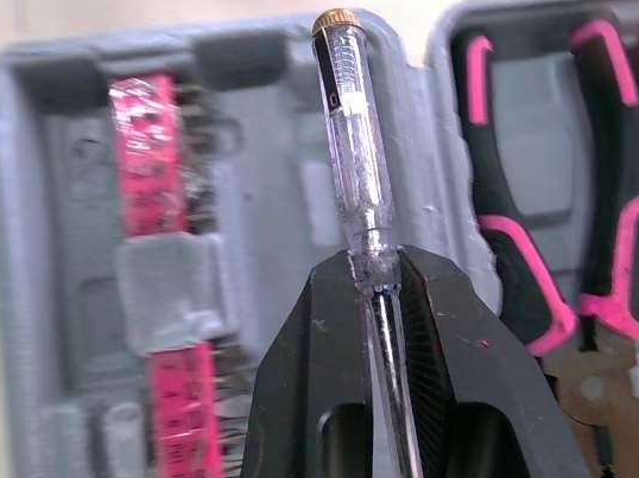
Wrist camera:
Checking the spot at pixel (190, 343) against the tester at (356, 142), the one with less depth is the tester at (356, 142).
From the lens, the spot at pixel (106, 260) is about 5.4 inches away.
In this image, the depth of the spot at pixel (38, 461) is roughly 4.9 inches.
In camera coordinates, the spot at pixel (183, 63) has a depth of 5.2 inches.
